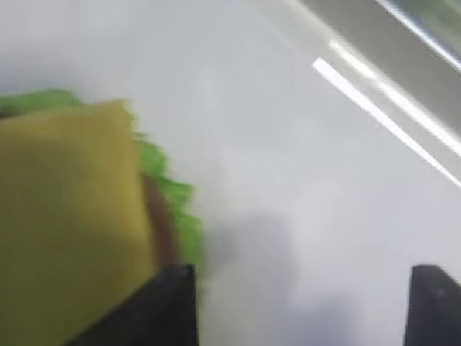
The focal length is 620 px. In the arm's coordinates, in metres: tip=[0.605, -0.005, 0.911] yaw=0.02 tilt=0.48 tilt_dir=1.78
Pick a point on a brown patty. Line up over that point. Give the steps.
Brown patty: pixel (166, 243)
Going straight down, the gripper lands at: (323, 286)
Gap right in the image: about -0.038 m
Gap up in the image: about 0.013 m
Image right, in the arm's axes = (cos(yaw), sin(yaw)) = (cos(0.02), sin(0.02)) = (1.000, 0.020)
Image up, in the arm's axes = (-sin(yaw), cos(yaw)) = (-0.020, 1.000)
Move = gap right * image right + gap up * image up = -0.038 * (1.000, 0.020) + 0.013 * (-0.020, 1.000) = (-0.038, 0.012) m
Goal = tip + move = (0.605, -0.005) + (-0.038, 0.012) = (0.567, 0.007) m
Distance to move = sqrt((-0.038)^2 + 0.012^2) = 0.040 m
Lined up already (within 0.02 m)? 0.040 >= 0.02, so no
